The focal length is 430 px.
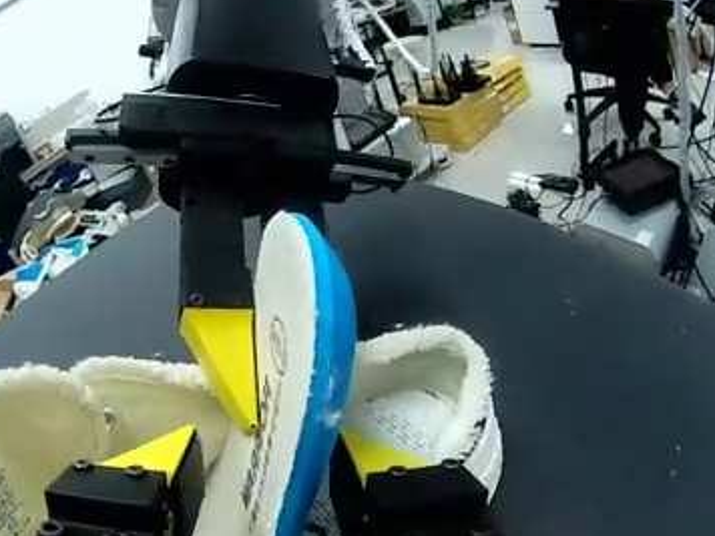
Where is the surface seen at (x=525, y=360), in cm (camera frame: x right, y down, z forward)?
(8.0, 4.2, 18.6)

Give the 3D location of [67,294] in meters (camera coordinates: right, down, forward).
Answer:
(-0.332, 0.029, 0.407)

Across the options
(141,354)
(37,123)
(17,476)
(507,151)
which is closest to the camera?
(17,476)

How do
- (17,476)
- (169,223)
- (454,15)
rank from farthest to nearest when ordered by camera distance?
(454,15)
(169,223)
(17,476)

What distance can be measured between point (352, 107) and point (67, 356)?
170.7cm

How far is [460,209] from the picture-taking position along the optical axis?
298 mm

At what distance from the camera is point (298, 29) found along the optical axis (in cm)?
15.2

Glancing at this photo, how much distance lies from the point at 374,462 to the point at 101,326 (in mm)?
326

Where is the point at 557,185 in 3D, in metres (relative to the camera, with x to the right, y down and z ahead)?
(0.841, -0.335, 1.603)

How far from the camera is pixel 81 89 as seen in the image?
326.9cm

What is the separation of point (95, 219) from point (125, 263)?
93.1 cm

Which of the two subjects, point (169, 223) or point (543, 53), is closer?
point (169, 223)

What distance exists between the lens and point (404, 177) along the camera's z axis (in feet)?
0.603

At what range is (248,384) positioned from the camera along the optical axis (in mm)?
112

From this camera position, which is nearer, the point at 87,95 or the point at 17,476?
the point at 17,476

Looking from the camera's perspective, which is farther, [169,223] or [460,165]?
[460,165]

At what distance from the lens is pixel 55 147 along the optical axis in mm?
3224

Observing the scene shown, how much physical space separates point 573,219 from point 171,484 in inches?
63.76

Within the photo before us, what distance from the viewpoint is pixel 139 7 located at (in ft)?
10.715

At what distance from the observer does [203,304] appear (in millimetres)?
119

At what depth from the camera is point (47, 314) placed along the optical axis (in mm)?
383

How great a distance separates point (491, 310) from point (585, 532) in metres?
0.125

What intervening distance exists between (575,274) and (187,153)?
20.3cm
